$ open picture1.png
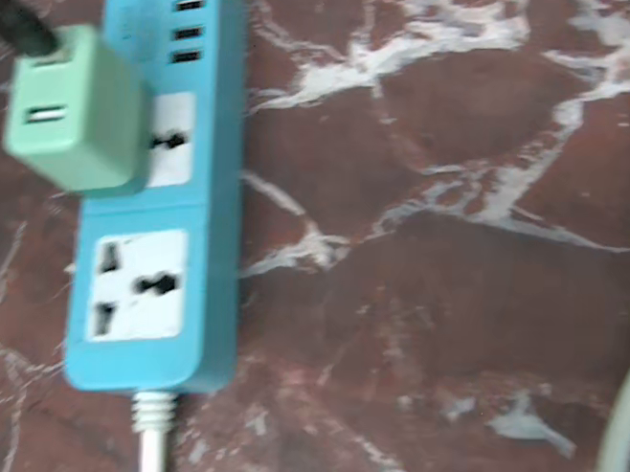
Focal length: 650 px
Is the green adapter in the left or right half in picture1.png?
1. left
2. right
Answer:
1
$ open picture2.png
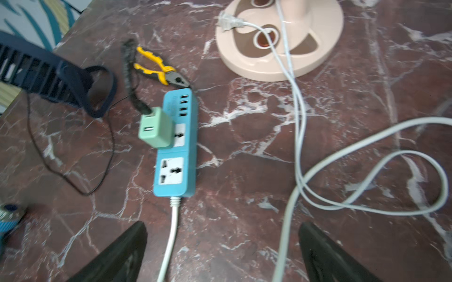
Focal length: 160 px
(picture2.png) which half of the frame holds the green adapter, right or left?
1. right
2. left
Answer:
2
